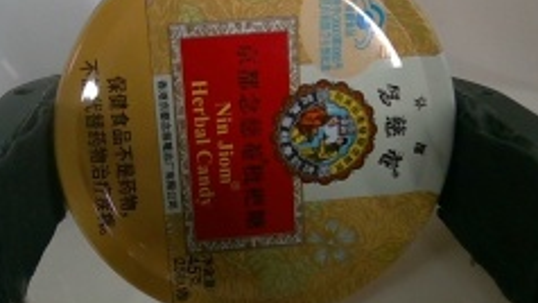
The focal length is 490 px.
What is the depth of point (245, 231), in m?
0.086
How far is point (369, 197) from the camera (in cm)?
8.7
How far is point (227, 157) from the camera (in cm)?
8.4
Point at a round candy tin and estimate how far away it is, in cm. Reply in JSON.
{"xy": [256, 105], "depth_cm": 8.2}
